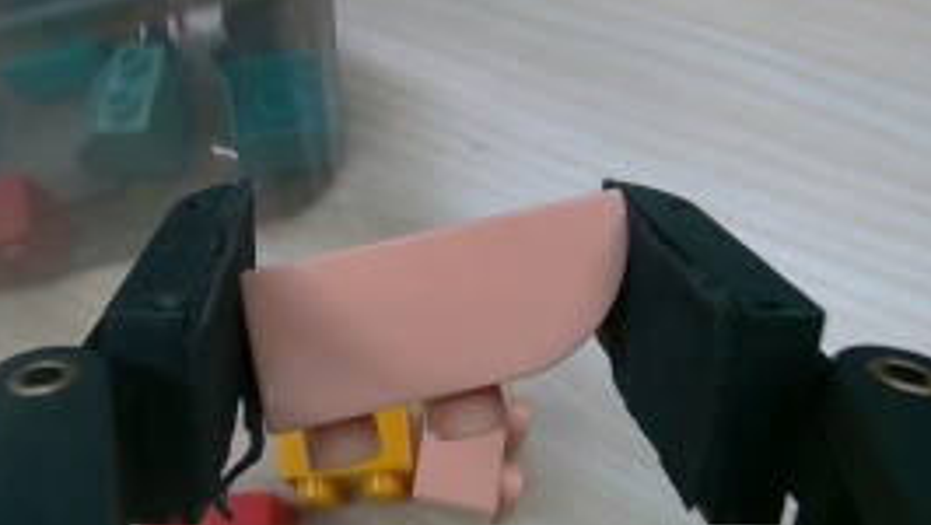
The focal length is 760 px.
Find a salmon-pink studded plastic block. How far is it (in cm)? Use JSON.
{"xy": [411, 320], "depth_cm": 8.8}
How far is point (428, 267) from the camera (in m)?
0.089
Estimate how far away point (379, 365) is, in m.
0.088
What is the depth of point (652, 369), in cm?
8.6
